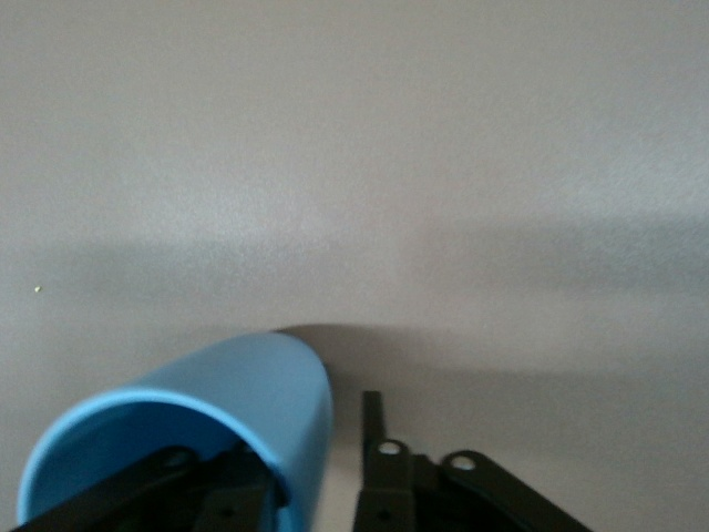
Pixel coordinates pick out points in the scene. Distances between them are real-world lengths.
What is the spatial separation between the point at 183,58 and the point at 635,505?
0.29 metres

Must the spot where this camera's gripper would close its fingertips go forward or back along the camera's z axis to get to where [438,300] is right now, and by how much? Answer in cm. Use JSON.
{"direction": "forward", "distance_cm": 2.9}

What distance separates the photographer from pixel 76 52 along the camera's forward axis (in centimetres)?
21.7

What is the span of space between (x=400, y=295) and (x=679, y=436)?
13.1 centimetres

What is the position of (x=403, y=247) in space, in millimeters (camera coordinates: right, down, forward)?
(21, -10, 195)

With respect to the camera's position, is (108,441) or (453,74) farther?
(453,74)

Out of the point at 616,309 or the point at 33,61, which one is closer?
the point at 616,309

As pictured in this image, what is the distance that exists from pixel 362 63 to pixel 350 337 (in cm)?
12.5

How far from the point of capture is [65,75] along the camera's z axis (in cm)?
21.9

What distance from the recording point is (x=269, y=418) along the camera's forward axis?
0.12m

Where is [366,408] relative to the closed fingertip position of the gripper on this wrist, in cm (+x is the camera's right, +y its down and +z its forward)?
(1.3, -1.5, -1.7)

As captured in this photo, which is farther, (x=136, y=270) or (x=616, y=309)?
(x=136, y=270)

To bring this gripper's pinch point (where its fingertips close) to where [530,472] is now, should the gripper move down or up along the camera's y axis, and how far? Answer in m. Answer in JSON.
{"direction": "down", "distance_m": 0.028}

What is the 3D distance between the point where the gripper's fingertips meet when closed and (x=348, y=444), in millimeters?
47

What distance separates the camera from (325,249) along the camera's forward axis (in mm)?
201

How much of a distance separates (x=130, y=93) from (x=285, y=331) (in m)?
0.14

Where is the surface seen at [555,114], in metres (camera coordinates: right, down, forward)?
(0.083, -0.065, 0.179)

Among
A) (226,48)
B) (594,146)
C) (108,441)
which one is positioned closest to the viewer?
(108,441)

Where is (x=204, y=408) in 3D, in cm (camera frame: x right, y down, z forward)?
(-3.8, 3.4, 10.7)

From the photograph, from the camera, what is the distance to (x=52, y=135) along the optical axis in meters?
0.22

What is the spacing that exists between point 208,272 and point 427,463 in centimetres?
14.2

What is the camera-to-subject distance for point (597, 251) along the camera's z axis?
180 mm

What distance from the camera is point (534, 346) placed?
18.7 centimetres

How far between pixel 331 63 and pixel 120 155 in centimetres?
11.7

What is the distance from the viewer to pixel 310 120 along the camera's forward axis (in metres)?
0.20

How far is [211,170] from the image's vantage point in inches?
8.22

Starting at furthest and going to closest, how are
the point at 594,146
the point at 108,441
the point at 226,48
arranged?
1. the point at 226,48
2. the point at 594,146
3. the point at 108,441
